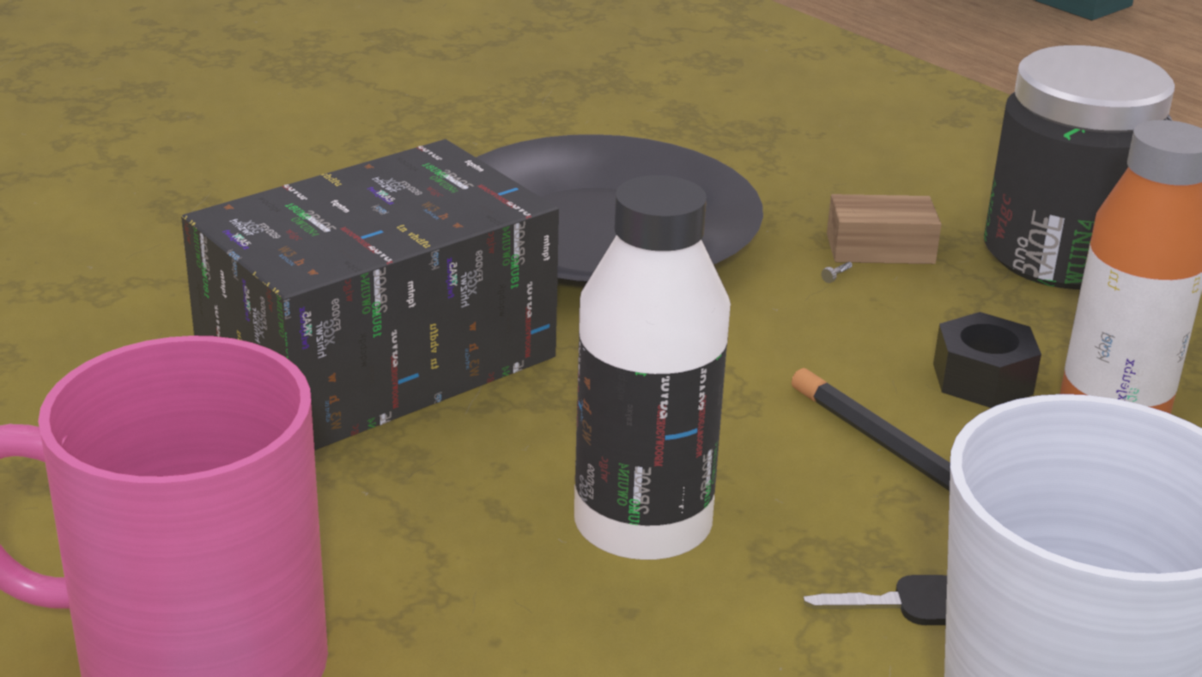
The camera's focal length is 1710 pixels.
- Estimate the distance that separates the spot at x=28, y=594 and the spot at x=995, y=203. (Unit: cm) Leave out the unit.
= 46.8
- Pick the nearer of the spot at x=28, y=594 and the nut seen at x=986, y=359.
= spot at x=28, y=594
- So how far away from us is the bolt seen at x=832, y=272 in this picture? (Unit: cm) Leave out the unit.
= 78.3
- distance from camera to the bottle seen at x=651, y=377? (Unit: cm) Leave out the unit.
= 57.0
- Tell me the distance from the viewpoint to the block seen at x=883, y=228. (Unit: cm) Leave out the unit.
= 79.6
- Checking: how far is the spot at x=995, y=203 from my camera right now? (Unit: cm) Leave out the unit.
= 79.6
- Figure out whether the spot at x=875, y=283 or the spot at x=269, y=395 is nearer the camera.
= spot at x=269, y=395
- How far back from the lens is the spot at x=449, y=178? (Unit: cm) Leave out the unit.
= 70.6
